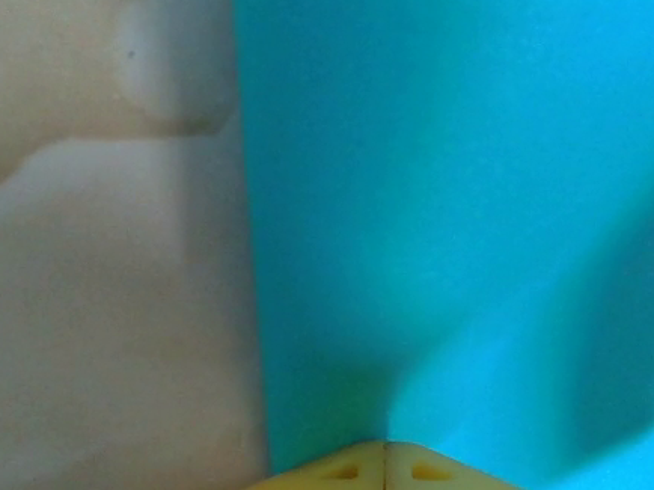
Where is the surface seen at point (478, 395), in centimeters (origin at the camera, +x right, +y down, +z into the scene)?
(2.7, 2.7, 10.3)

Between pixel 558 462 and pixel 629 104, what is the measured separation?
0.246 ft

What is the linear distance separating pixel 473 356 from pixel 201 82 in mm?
63

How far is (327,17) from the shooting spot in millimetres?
71

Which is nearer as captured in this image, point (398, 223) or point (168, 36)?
point (168, 36)

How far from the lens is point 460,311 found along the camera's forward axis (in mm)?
96

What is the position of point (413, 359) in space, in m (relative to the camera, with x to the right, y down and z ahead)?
(0.014, 0.018, 0.093)

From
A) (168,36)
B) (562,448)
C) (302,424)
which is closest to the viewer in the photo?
(168,36)

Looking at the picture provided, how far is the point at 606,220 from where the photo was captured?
0.111 metres

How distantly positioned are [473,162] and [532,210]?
17 millimetres

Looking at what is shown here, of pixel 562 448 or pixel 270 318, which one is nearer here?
pixel 270 318

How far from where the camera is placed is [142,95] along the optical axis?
0.207ft

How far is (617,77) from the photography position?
0.338ft

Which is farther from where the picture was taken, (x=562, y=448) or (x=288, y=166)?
(x=562, y=448)

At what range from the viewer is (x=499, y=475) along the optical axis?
4.42 inches

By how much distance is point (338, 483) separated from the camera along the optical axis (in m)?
0.077

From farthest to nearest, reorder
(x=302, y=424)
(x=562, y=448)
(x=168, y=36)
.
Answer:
1. (x=562, y=448)
2. (x=302, y=424)
3. (x=168, y=36)

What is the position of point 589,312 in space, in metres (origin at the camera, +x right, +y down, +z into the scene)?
(0.053, 0.014, 0.116)

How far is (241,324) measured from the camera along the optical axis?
0.247ft

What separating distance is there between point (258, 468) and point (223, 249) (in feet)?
0.105

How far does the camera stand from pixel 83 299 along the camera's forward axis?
0.065 m

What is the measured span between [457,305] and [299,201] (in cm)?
3.5
